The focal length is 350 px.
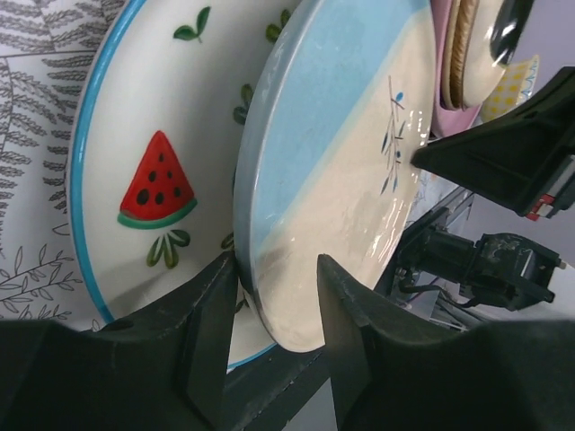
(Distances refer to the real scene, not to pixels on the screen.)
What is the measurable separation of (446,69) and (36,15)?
0.791ft

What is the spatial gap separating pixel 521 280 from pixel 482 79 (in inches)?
9.24

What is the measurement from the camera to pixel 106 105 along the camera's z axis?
0.353 ft

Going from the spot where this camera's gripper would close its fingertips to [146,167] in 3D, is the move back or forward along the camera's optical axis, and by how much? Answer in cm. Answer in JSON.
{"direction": "back", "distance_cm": 2.2}

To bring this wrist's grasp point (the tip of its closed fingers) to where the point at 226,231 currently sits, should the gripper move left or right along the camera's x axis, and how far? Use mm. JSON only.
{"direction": "left", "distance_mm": 25}

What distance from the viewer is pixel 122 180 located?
4.77 inches

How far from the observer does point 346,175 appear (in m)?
0.205

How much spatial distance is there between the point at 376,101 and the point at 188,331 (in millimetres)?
176

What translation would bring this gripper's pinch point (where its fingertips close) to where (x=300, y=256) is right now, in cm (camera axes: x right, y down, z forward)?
(1.2, 0.2, 3.6)

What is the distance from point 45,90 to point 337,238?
0.532 feet

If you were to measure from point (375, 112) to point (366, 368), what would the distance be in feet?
0.575

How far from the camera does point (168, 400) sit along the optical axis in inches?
2.48

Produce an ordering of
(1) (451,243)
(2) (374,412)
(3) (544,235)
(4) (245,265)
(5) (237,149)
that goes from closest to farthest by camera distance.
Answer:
1. (2) (374,412)
2. (4) (245,265)
3. (5) (237,149)
4. (1) (451,243)
5. (3) (544,235)

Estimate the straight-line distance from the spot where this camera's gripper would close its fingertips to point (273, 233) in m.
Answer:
0.016

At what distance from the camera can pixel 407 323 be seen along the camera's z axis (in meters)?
0.076

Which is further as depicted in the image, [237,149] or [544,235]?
[544,235]

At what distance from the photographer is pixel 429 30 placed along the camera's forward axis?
21.2 cm

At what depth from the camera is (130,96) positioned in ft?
0.375

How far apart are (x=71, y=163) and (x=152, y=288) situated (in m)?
0.064

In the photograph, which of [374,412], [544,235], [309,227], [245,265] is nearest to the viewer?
[374,412]

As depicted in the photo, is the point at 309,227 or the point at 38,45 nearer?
the point at 38,45

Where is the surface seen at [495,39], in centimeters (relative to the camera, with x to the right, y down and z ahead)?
(19.0, -15.8, 30.8)

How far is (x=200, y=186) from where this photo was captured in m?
0.151

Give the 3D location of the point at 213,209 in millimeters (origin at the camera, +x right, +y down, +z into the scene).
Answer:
(-31, -4, 161)

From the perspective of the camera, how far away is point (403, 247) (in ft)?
1.449

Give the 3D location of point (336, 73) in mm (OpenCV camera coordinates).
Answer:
(26, -68, 165)

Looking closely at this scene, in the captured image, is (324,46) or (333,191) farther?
(333,191)
